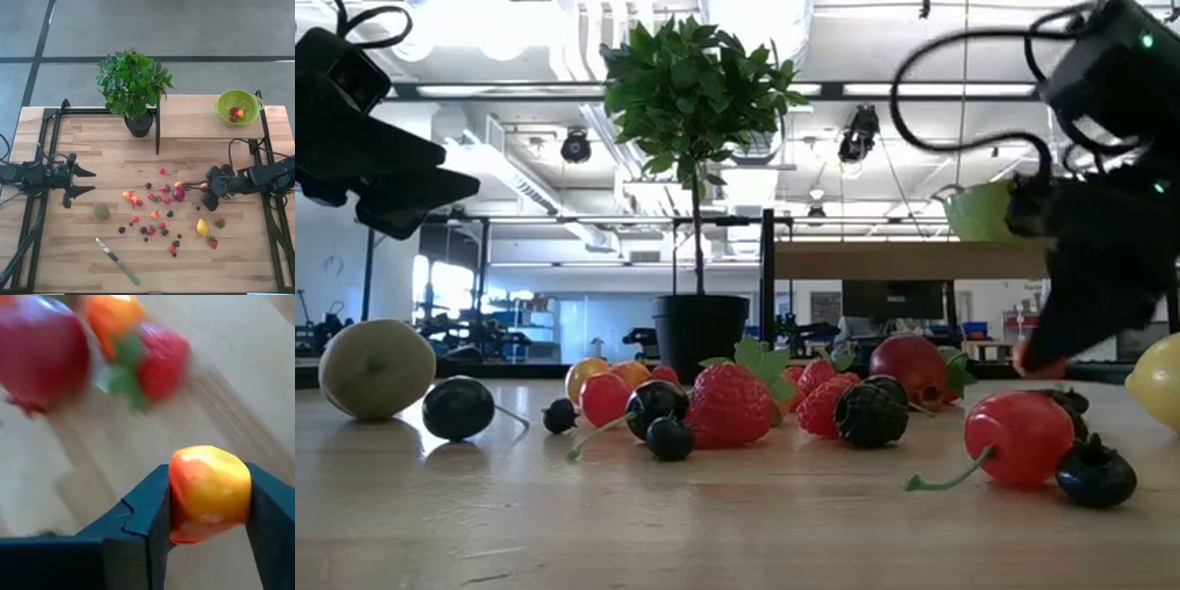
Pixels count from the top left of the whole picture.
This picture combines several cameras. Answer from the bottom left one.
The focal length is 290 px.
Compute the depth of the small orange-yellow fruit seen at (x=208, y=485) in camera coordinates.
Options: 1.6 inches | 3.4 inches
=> 3.4 inches
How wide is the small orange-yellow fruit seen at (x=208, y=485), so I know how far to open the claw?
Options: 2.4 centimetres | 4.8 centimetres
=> 2.4 centimetres
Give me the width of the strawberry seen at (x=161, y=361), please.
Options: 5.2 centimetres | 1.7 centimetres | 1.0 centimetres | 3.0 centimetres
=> 3.0 centimetres
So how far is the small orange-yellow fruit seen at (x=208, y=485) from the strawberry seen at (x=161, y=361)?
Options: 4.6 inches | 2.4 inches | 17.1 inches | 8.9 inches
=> 2.4 inches
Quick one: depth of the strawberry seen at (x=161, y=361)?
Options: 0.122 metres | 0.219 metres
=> 0.122 metres
